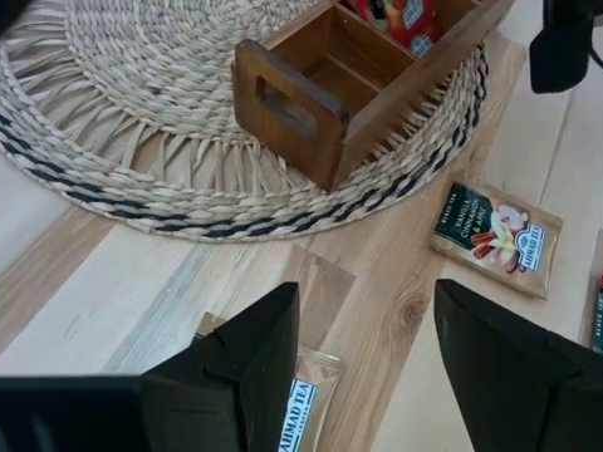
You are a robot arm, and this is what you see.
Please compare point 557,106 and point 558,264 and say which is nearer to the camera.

Looks like point 558,264.

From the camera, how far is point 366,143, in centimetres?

23.6 centimetres, roughly.

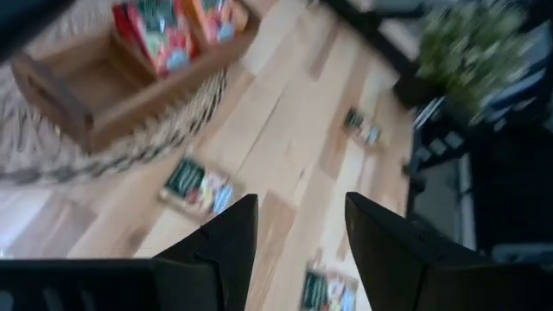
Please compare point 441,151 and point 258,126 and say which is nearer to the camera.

Looks like point 258,126.

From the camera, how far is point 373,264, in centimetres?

8.1 centimetres, roughly.

